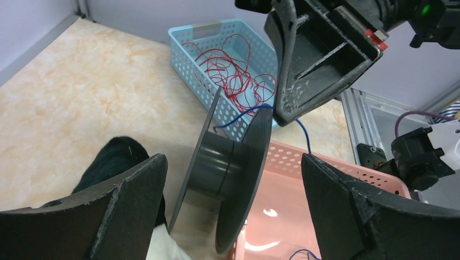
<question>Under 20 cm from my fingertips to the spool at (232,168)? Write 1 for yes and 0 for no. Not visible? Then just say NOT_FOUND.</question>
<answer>1</answer>
